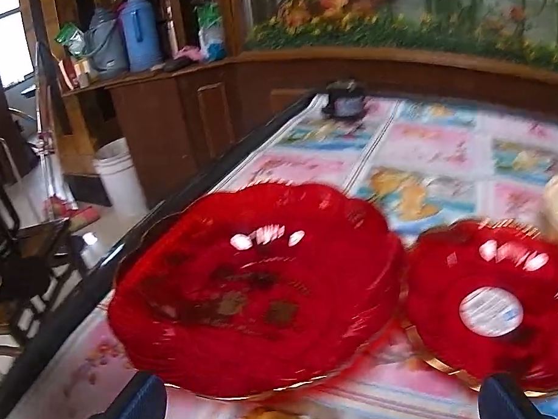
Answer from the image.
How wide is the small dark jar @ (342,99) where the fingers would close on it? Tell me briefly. 6.0 cm wide.
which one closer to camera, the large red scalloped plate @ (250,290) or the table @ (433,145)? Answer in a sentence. The large red scalloped plate sits closer.
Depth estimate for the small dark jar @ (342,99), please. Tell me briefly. Roughly 53.2 cm.
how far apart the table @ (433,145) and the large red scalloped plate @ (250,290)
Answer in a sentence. It comes to 33.0 cm.
